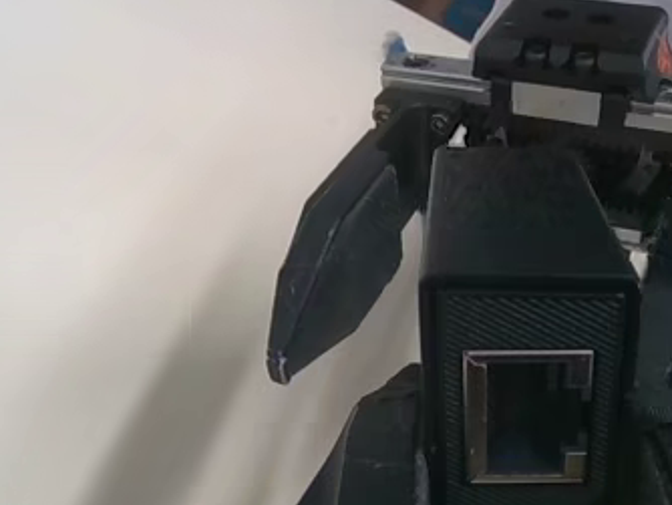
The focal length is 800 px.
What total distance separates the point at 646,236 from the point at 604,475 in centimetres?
9.9

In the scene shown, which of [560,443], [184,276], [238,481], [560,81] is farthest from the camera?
[184,276]

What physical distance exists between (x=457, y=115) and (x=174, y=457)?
0.429 ft

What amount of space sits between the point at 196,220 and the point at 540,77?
0.190 m

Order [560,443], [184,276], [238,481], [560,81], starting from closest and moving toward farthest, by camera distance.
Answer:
[560,443]
[560,81]
[238,481]
[184,276]

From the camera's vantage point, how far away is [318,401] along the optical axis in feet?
0.881

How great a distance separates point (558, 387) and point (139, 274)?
0.227 m

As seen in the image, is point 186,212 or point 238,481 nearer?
point 238,481

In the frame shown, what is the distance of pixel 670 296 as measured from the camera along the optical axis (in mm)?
122

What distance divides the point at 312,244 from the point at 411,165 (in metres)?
0.040

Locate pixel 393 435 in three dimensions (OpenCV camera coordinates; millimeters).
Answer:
(6, 18, 77)

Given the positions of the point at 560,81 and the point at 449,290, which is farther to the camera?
the point at 560,81

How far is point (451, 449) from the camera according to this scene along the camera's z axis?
0.250 ft

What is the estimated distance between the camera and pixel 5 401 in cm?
22.5

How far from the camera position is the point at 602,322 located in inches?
2.90

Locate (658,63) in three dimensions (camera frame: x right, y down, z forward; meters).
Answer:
(0.067, -0.040, 0.161)

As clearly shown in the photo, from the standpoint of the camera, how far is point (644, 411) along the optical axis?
2.99 inches

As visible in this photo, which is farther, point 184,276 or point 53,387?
point 184,276

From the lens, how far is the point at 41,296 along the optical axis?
259mm

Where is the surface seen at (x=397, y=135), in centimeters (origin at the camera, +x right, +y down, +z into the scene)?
(1.3, -2.4, 16.4)

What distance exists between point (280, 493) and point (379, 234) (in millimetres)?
110

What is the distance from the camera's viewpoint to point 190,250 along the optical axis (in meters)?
0.303

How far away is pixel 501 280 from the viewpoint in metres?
0.075
